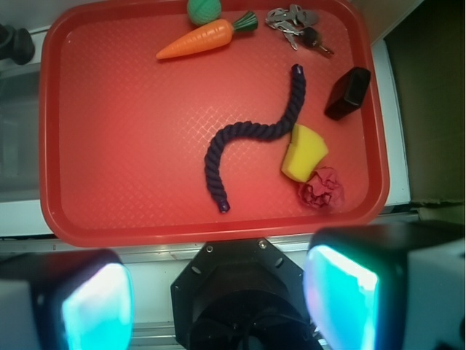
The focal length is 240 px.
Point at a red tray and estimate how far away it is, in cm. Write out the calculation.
Location: (66, 132)
Opposite edges: (40, 127), (379, 109)
Apparent size = sqrt((379 - 40)^2 + (127 - 109)^2) = 339 px
True size ≈ 41.6 cm
Distance from the camera = focal length * true size / apparent size = 240 * 41.6 / 339 = 29.5 cm
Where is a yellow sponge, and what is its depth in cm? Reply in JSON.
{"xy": [303, 153], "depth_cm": 27.6}
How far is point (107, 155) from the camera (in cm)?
29.3
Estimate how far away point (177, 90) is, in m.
0.299
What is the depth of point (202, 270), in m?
0.254
